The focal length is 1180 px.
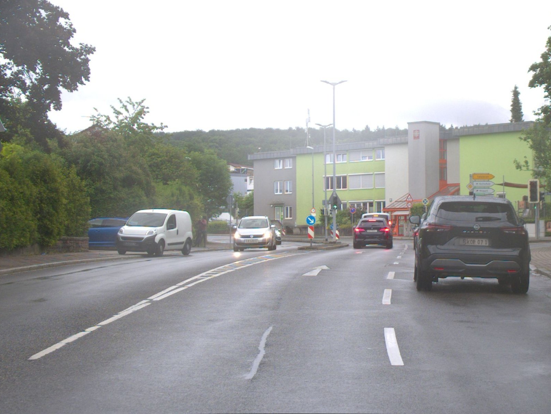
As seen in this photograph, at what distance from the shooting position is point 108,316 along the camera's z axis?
14809 millimetres

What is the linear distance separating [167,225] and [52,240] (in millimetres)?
5478

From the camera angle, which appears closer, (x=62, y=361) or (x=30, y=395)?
(x=30, y=395)

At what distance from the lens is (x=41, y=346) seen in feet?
38.8

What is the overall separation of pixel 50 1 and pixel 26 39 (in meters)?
2.00

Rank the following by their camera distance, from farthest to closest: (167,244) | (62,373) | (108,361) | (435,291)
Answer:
(167,244) → (435,291) → (108,361) → (62,373)

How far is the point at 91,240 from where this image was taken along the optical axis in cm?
4407

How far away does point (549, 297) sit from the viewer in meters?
18.6

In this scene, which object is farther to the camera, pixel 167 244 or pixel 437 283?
pixel 167 244

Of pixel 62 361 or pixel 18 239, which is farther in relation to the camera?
pixel 18 239

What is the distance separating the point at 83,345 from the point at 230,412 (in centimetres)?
388

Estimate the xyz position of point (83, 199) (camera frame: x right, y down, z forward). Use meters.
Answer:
(-7.11, -0.29, 43.72)

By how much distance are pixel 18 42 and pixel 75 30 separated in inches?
99.8

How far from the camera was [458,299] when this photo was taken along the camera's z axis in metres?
18.4

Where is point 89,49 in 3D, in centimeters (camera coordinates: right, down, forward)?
(-574, -482, 3646)

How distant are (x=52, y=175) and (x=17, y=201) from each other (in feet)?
15.7

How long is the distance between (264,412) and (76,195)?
106ft

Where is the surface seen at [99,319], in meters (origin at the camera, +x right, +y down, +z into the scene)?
(-2.13, 1.36, 14.31)

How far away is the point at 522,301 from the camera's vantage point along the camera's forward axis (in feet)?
60.1

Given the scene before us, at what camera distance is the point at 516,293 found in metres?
19.0

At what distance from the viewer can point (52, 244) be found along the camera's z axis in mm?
39106

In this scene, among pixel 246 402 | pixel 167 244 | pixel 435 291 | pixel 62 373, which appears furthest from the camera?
pixel 167 244

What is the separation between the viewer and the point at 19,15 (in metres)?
35.4
